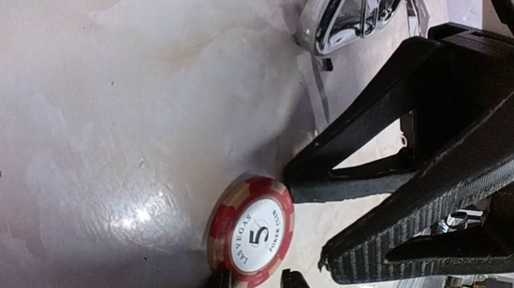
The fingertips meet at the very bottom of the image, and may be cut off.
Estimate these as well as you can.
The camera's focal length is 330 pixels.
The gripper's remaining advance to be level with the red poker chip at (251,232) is 0.5 in.
